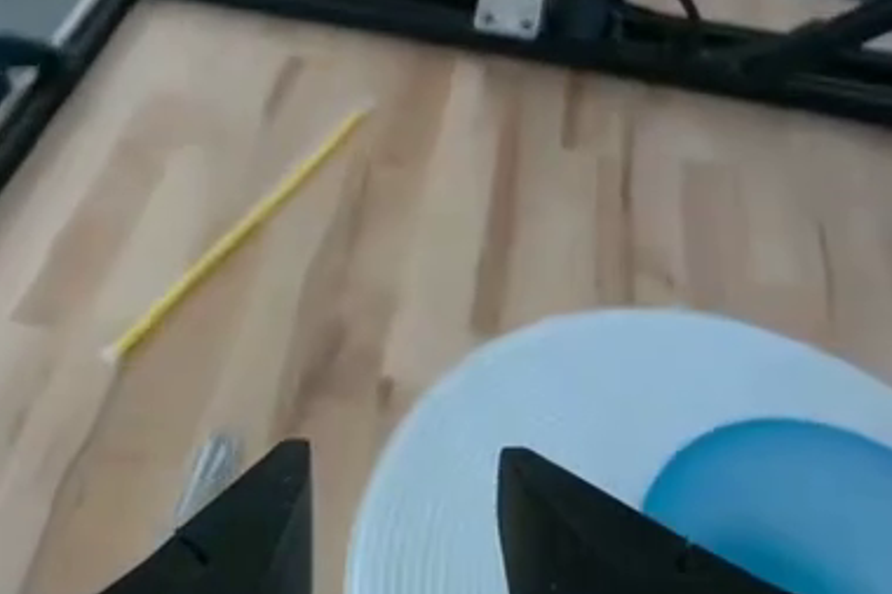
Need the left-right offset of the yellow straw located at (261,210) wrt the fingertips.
I'd say 6.6 cm to the left.
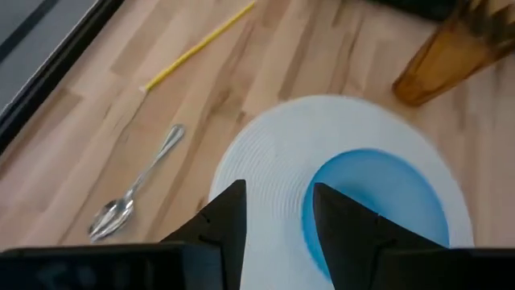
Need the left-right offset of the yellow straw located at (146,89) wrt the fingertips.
I'd say 18.5 cm to the left.
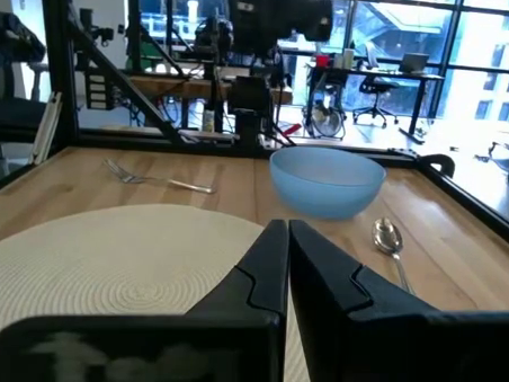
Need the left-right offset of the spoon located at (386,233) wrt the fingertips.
I'd say 15.0 cm to the right.
